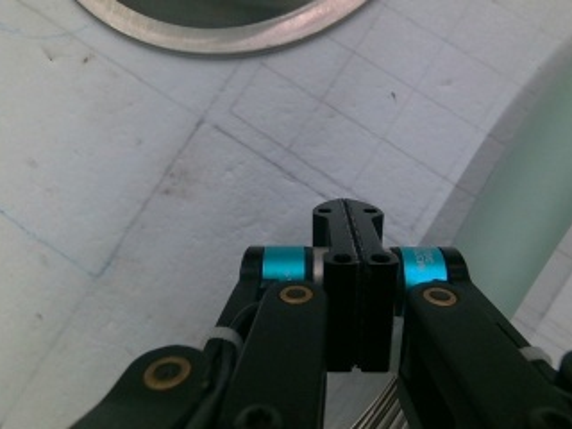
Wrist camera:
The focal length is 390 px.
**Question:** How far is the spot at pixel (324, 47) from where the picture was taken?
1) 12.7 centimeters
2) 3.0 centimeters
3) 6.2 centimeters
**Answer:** 1

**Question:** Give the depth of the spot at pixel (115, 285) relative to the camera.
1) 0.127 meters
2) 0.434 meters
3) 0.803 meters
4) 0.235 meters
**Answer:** 1

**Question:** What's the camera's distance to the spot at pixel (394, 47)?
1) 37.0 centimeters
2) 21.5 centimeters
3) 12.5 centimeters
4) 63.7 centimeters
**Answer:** 3

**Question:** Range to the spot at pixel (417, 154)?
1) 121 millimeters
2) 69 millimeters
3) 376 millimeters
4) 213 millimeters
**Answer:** 1

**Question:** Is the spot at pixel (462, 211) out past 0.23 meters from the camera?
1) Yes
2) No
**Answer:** 2

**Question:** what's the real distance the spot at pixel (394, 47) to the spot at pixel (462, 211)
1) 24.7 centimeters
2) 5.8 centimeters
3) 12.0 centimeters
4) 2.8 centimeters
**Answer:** 2

